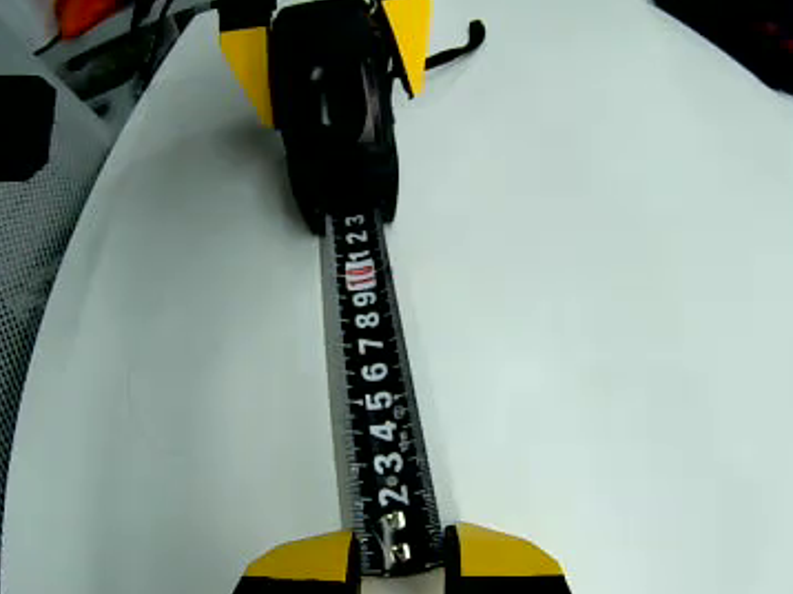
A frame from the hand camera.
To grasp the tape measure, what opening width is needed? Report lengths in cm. Approximately 2.6 centimeters.
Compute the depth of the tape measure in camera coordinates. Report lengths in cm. Approximately 11.9 centimeters.
